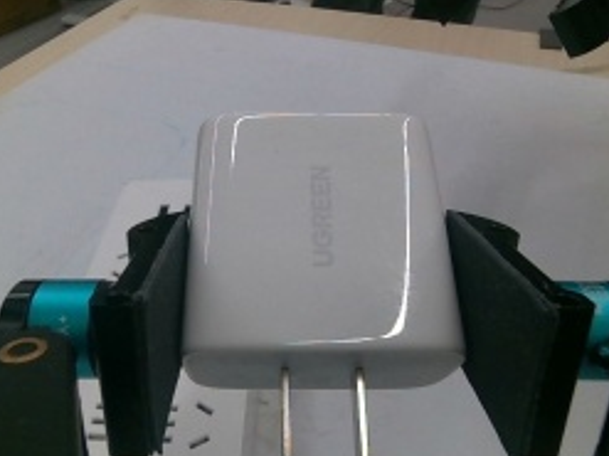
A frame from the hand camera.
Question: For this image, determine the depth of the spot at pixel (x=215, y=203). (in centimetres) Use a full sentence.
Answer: The camera sees the spot at pixel (x=215, y=203) at a depth of 10.0 cm.

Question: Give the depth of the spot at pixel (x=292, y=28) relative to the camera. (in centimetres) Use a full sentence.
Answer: In this image, the depth of the spot at pixel (x=292, y=28) is roughly 57.1 cm.

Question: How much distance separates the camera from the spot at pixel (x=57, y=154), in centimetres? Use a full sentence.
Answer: Measured from the camera, the spot at pixel (x=57, y=154) is 39.1 cm away.

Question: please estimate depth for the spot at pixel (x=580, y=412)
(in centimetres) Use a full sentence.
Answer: The distance between the lens and the spot at pixel (x=580, y=412) is 23.4 cm.

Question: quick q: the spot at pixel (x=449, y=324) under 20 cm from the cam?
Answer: yep

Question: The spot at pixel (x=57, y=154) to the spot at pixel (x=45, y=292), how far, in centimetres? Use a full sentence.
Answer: In the real scene, the spot at pixel (x=57, y=154) and the spot at pixel (x=45, y=292) are separated by 35.2 cm, point to point.

